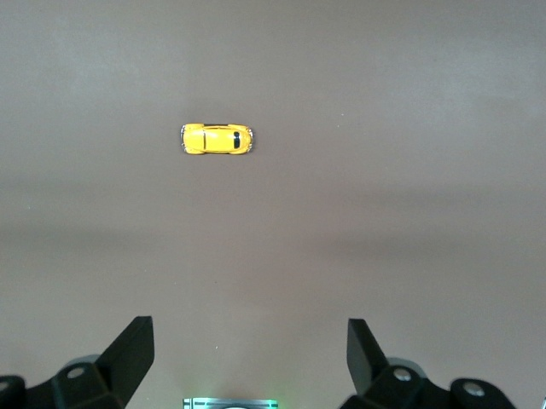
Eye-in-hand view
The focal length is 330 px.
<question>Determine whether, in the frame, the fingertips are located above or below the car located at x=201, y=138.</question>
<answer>below</answer>
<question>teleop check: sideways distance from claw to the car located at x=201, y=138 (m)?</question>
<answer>0.098 to the left</answer>
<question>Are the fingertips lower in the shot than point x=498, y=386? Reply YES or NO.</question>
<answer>NO</answer>
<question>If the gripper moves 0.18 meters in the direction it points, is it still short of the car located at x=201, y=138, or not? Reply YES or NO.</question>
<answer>YES</answer>
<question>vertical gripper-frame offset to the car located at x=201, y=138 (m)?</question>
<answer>0.122 up</answer>
